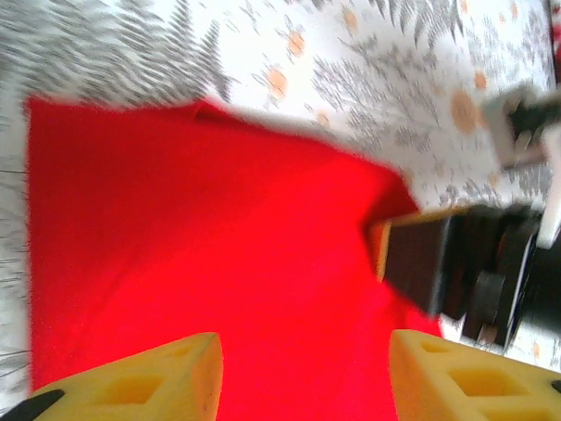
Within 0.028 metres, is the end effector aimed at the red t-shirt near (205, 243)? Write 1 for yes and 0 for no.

0

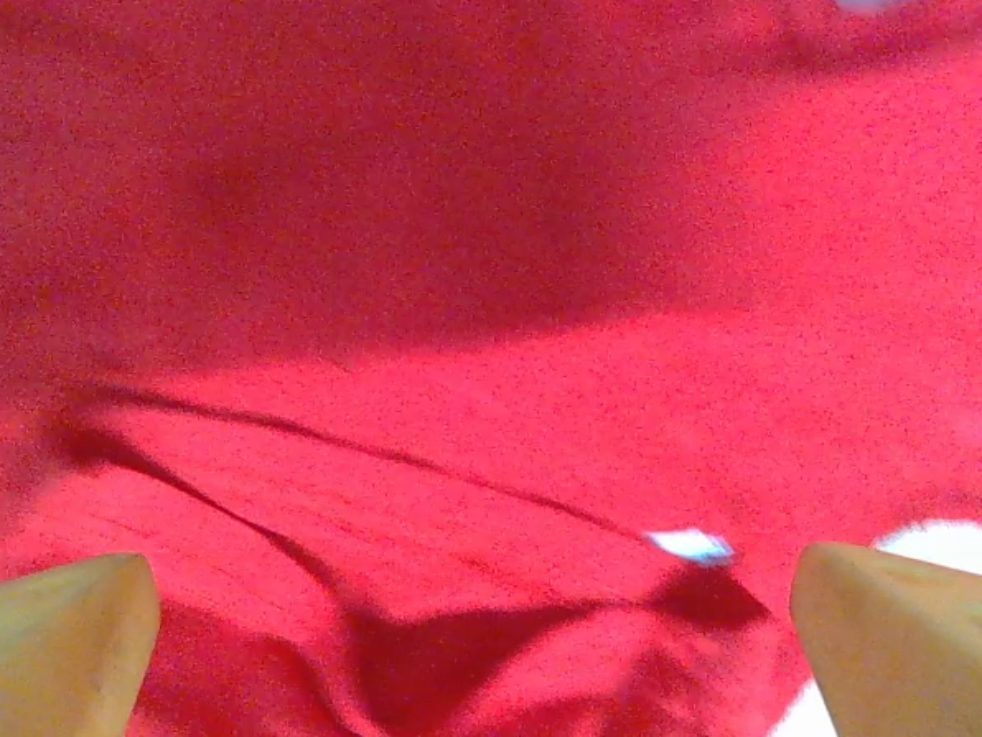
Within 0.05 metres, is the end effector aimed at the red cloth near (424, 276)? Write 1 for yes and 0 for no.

1

